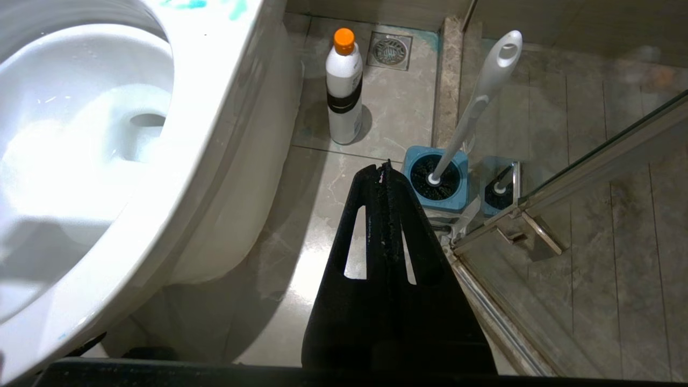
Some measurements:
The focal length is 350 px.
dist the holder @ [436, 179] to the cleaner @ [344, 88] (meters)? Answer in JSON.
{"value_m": 0.214}
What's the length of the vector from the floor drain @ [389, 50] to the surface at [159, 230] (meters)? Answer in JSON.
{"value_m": 0.726}
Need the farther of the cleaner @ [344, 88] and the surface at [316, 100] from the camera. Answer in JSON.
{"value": "surface at [316, 100]"}
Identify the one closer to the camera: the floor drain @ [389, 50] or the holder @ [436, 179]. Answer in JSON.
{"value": "holder"}
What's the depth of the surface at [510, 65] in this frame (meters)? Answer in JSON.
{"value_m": 0.300}
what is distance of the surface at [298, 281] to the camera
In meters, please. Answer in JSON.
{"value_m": 0.661}
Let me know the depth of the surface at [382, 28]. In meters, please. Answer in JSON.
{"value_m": 0.866}
